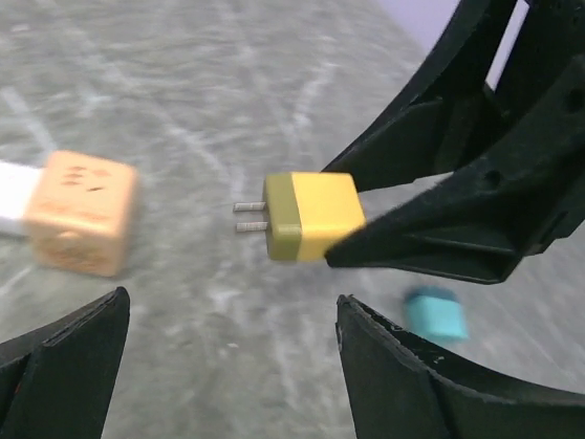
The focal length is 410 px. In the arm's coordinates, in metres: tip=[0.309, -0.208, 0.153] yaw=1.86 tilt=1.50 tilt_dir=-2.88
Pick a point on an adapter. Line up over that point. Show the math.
Adapter: at (83, 210)
Spot straight below the gripper: (164, 403)
Error right in the image ≈ -0.070 m
Error up in the image ≈ 0.088 m
Image right, in the arm's axes = (cos(yaw), sin(yaw)) = (cos(1.86), sin(1.86)) = (-0.285, 0.958)
Image up, in the arm's axes = (-sin(yaw), cos(yaw)) = (-0.958, -0.285)
Move = error right × image right + error up × image up = -0.070 × (-0.285, 0.958) + 0.088 × (-0.958, -0.285) = (-0.064, -0.092) m
New position = tip + move = (0.309, -0.208) + (-0.064, -0.092) = (0.245, -0.300) m
Distance to move = √((-0.064)² + (-0.092)²) = 0.112 m
Lined up before the move (within 0.02 m)? 0.112 ≥ 0.02, so no
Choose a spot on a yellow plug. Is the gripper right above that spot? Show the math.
Yellow plug: at (312, 217)
Spot straight below the gripper: (164, 403)
Error right in the image ≈ 0.039 m
Error up in the image ≈ 0.053 m
Image right, in the arm's axes = (cos(yaw), sin(yaw)) = (cos(1.86), sin(1.86)) = (-0.285, 0.958)
Image up, in the arm's axes = (-sin(yaw), cos(yaw)) = (-0.958, -0.285)
Move = error right × image right + error up × image up = 0.039 × (-0.285, 0.958) + 0.053 × (-0.958, -0.285) = (-0.062, 0.022) m
New position = tip + move = (0.309, -0.208) + (-0.062, 0.022) = (0.247, -0.186) m
Distance to move = √((-0.062)² + 0.022²) = 0.066 m
Lined up (within 0.02 m)? 0.066 ≥ 0.02, so no
